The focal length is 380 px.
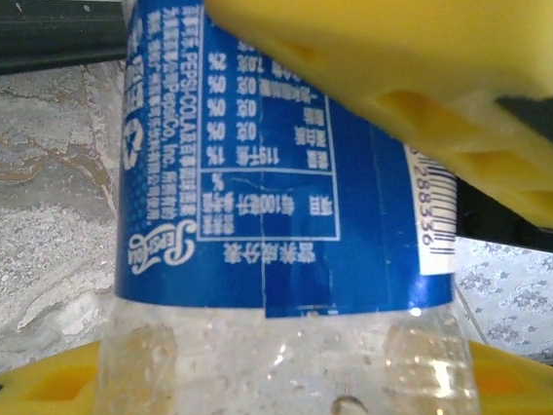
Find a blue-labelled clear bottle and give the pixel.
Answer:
(239,163)

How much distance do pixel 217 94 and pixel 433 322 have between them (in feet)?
0.151

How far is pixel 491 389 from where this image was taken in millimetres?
69

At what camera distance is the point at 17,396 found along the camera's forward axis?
61mm

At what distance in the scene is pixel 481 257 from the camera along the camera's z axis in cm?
64.2

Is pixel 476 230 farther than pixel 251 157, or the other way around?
pixel 476 230

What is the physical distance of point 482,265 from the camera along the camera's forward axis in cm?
64.7

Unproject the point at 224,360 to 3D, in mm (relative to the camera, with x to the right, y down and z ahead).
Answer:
(-7, 20, 51)

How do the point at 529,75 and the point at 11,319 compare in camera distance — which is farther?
the point at 11,319

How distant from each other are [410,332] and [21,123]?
0.228 meters

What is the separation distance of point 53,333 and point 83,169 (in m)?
0.093

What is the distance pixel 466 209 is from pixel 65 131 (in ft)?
0.717

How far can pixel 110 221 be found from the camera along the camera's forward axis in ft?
0.743

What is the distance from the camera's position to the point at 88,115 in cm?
23.9

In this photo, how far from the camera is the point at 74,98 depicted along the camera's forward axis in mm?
235

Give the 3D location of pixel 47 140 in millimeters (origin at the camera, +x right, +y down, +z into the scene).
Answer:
(-130, -38, 213)

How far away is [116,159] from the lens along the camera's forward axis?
0.244 metres

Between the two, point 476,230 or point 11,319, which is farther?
point 11,319
